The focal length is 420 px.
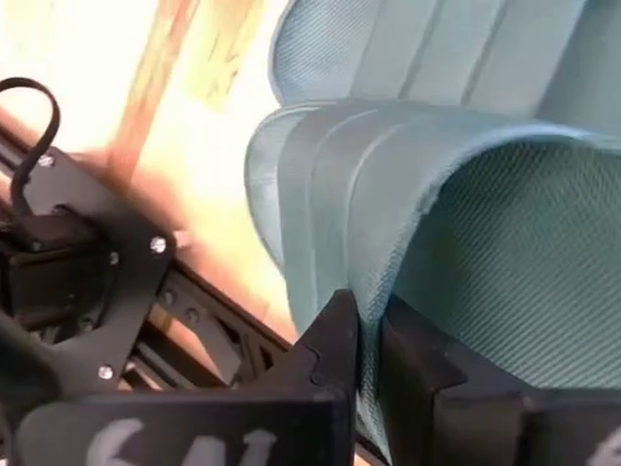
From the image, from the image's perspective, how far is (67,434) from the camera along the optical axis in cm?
3.6

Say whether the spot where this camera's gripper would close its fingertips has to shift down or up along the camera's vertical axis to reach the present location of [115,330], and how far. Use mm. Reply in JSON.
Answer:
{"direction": "down", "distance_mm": 45}

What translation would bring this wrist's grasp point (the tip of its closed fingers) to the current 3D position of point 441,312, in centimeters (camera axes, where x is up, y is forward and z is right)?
(-0.6, 2.7, 2.8)

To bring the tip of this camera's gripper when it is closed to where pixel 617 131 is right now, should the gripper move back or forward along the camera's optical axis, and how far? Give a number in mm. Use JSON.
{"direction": "forward", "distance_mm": 63}

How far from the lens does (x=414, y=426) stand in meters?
0.07

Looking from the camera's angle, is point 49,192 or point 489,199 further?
point 49,192

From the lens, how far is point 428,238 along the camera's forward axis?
0.14m

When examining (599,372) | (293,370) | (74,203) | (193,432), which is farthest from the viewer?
(74,203)

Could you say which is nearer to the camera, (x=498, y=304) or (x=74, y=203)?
(x=498, y=304)

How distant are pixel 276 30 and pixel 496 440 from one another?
210mm

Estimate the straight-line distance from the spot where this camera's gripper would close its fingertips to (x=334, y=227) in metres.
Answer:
0.03

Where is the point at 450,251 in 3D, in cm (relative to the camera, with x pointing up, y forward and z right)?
(-0.6, 13.3, 4.5)

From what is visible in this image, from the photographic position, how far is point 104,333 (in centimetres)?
28.7

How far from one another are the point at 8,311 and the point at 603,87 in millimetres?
303

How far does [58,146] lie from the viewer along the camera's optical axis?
31.7cm

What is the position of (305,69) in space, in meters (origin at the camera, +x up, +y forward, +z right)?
(0.083, 0.212, -0.002)

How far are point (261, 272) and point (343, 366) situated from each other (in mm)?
201

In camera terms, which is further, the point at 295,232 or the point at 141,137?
the point at 141,137

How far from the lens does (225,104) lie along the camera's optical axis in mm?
258

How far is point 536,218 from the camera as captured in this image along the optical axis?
0.399 ft

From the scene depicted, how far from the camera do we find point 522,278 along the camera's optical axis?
4.94 inches

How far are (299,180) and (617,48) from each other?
145 mm

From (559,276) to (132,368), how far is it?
0.891 ft

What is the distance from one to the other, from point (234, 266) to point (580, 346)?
198 millimetres

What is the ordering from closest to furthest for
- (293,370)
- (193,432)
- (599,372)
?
(193,432) → (293,370) → (599,372)

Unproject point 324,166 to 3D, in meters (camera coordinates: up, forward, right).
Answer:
(0.021, 0.131, 0.004)

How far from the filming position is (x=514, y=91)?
0.18 meters
